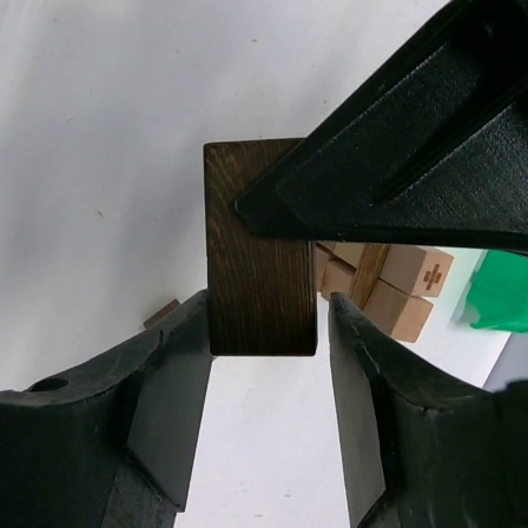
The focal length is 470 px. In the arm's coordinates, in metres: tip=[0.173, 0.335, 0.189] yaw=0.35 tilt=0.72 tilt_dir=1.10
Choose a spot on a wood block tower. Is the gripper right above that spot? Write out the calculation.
Wood block tower: at (390, 275)
Going straight down, the gripper lands at: (271, 300)
Gap right in the picture ≈ 0.137 m
Gap up in the picture ≈ -0.065 m (measured in the arm's xy plane; from this camera angle, the point appears above the landing spot)
Picture right, in the arm's axes = (cos(yaw), sin(yaw)) = (cos(0.35), sin(0.35)) = (0.939, 0.343)
Picture up, in the arm's axes = (-sin(yaw), cos(yaw)) = (-0.343, 0.939)
Move = gap right × picture right + gap up × picture up = 0.137 × (0.939, 0.343) + (-0.065) × (-0.343, 0.939) = (0.151, -0.014) m
Goal = tip + move = (0.173, 0.335) + (0.151, -0.014) = (0.324, 0.321) m
Distance to move = √(0.151² + (-0.014)²) = 0.152 m
Lined up (within 0.02 m)? 0.152 ≥ 0.02, so no
